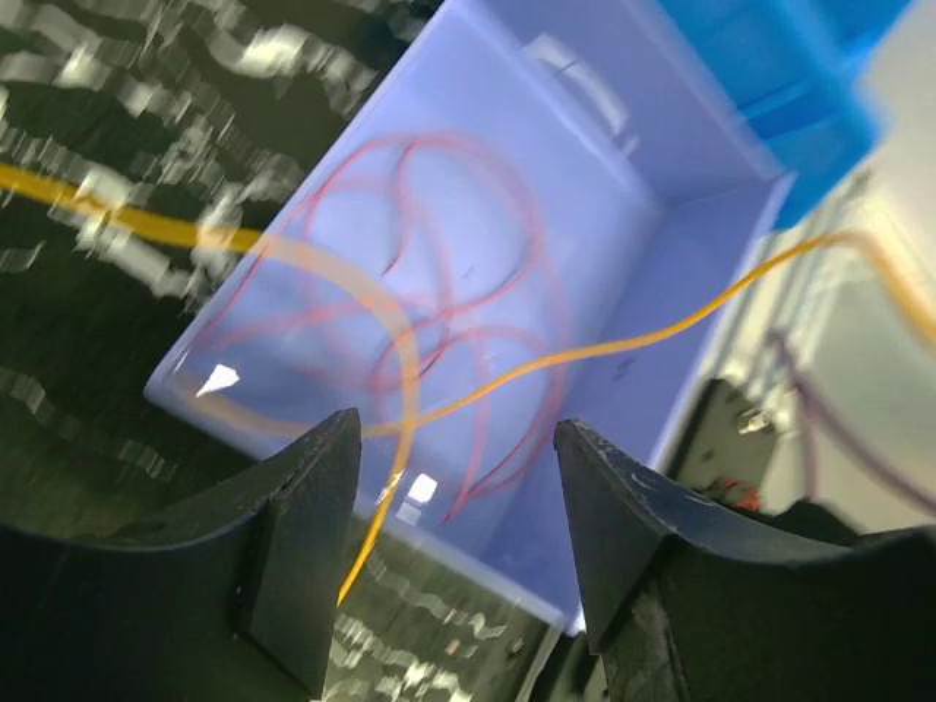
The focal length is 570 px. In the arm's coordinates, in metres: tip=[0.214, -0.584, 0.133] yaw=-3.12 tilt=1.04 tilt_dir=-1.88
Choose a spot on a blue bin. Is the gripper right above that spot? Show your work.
Blue bin: pixel (651, 193)
Going straight down, the gripper lands at: (343, 419)
Error right in the image ≈ 0.166 m
Error up in the image ≈ 0.125 m
Image right, in the arm's axes = (cos(yaw), sin(yaw)) = (cos(-3.12), sin(-3.12)) = (-1.000, -0.022)
Image up, in the arm's axes = (-sin(yaw), cos(yaw)) = (0.022, -1.000)
Move = error right · image right + error up · image up = 0.166 · (-1.000, -0.022) + 0.125 · (0.022, -1.000) = (-0.163, -0.129) m
Goal = tip + move = (0.214, -0.584) + (-0.163, -0.129) = (0.051, -0.713) m
Distance to move = √((-0.163)² + (-0.129)²) = 0.208 m
Lined up (within 0.02 m)? 0.208 ≥ 0.02, so no
